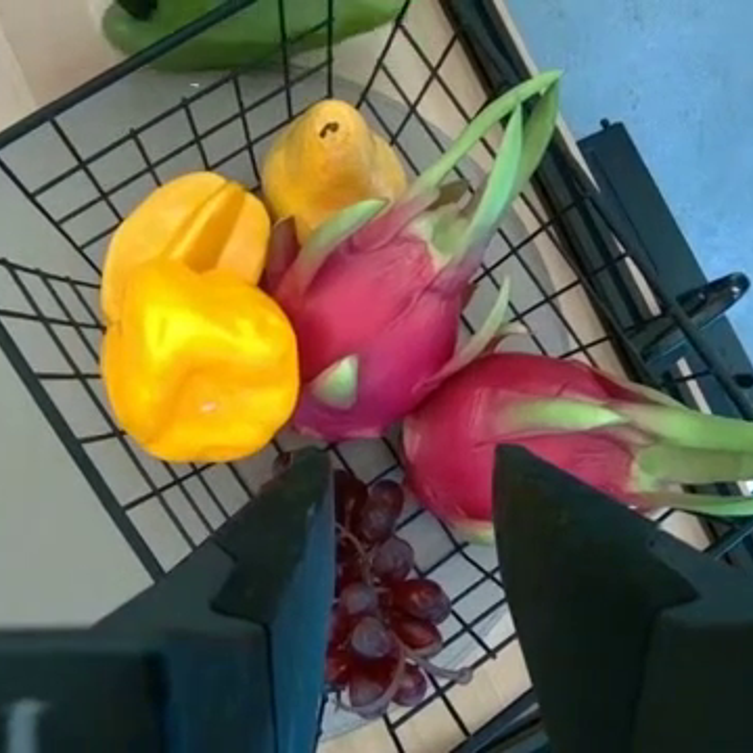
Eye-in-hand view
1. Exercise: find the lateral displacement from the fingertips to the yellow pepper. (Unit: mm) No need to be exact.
60 millimetres to the left.
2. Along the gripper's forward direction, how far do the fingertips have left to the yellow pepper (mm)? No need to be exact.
About 134 millimetres.
